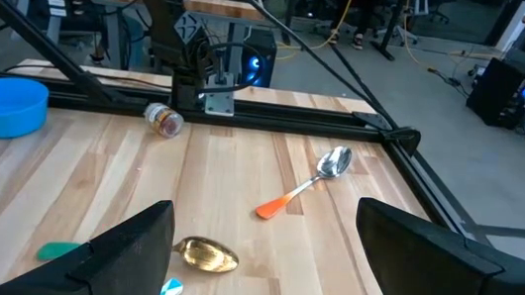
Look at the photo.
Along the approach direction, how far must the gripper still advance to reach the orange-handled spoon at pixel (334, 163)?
35.9 centimeters from the fingertips.
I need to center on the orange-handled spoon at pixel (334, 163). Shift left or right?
It's right for the orange-handled spoon at pixel (334, 163).
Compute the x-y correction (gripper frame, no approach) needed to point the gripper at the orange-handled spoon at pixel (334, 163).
It's 12.5 centimeters right and 11.6 centimeters down in the gripper's frame.
